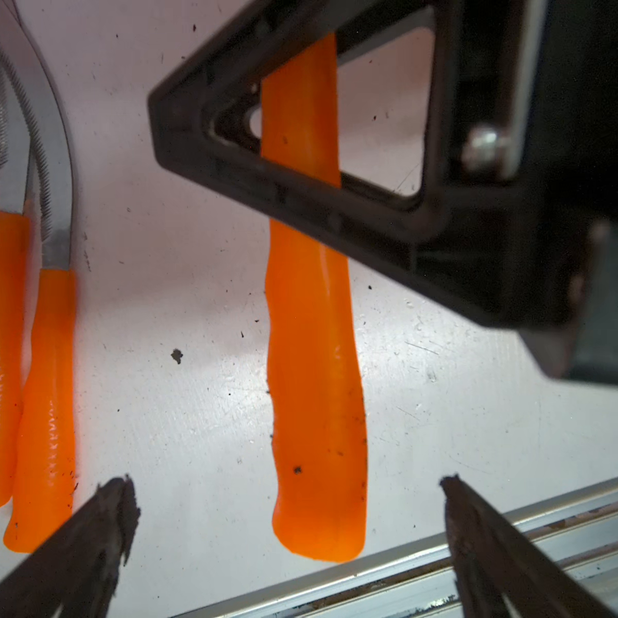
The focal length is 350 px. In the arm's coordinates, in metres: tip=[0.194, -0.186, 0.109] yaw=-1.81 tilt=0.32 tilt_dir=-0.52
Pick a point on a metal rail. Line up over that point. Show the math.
Metal rail: pixel (587, 508)
Where the gripper would land: (279, 485)
Gap right in the picture ≈ 0.210 m
Gap up in the picture ≈ -0.095 m
Picture right, in the arm's axes = (cos(yaw), sin(yaw)) = (cos(-1.81), sin(-1.81)) = (-0.237, -0.972)
Picture up, in the arm's axes = (-sin(yaw), cos(yaw)) = (0.972, -0.237)
Move = gap right × picture right + gap up × picture up = 0.210 × (-0.237, -0.972) + (-0.095) × (0.972, -0.237) = (-0.142, -0.182) m
Target = tip + move = (0.194, -0.186) + (-0.142, -0.182) = (0.052, -0.368) m
Distance to move = √((-0.142)² + (-0.182)²) = 0.231 m
Already lined up (within 0.02 m)? 0.231 ≥ 0.02, so no
